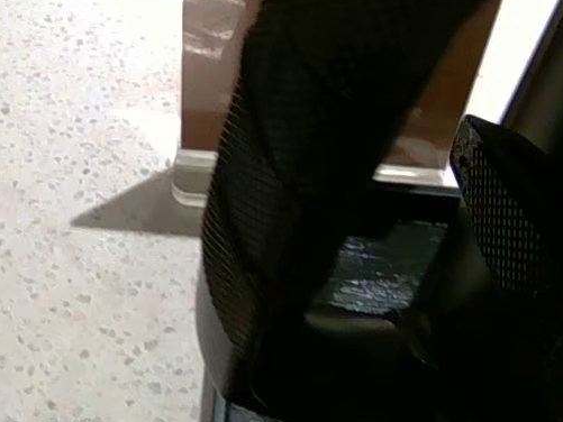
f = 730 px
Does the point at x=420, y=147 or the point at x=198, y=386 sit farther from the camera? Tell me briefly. The point at x=420, y=147 is further away.
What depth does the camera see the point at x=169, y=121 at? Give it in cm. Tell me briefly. The point at x=169, y=121 sits about 31.9cm away.
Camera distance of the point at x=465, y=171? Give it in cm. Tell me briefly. 10.6cm from the camera.
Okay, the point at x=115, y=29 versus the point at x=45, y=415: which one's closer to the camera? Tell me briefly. The point at x=45, y=415 sits closer.
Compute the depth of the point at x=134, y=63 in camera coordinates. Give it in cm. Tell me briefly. Somewhere near 34.9cm.
